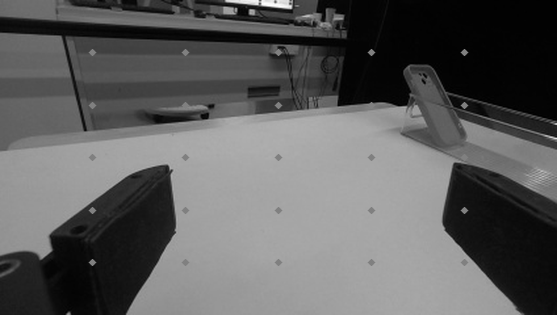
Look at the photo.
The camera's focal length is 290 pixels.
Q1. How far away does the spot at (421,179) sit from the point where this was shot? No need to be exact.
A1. About 366mm

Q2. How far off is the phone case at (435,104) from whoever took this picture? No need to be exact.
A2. About 447mm

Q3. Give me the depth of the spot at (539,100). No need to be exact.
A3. About 879mm

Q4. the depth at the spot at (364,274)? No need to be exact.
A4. About 216mm

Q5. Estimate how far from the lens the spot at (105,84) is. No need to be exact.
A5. About 1249mm

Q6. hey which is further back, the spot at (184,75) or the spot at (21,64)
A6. The spot at (184,75)

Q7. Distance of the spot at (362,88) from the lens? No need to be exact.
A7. About 1499mm

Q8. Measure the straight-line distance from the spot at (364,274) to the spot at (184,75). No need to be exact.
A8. About 1390mm

